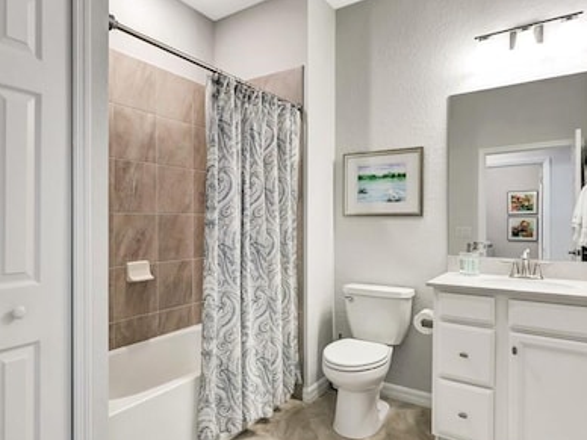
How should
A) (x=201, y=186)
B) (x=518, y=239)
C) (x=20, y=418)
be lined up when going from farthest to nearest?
(x=201, y=186), (x=518, y=239), (x=20, y=418)

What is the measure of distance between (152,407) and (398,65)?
2422 mm

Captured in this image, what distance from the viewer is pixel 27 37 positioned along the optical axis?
119 centimetres

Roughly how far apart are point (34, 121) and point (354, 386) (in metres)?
1.86

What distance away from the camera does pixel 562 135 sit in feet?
7.66

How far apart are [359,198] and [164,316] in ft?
4.92

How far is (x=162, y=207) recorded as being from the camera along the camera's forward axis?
257cm

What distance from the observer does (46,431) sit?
1.22 meters

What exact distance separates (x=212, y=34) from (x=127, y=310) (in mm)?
2086

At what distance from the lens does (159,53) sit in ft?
8.50

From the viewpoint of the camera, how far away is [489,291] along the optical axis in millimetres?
1977

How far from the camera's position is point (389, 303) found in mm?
2590

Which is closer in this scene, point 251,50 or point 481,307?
point 481,307

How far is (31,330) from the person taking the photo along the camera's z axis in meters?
1.19

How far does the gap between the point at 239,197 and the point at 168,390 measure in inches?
38.1

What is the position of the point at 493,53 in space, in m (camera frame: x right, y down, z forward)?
(1.12, -0.94, 2.51)

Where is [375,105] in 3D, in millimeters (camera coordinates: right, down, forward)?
(529, -759, 2852)

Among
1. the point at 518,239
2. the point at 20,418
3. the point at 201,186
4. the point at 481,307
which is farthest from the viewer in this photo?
the point at 201,186

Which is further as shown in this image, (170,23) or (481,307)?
(170,23)

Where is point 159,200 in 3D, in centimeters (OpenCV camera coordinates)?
(-84, -12, 255)

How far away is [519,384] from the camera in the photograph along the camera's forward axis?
1.91m

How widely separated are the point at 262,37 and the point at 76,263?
2.18 m

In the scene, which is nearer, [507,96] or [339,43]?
[507,96]
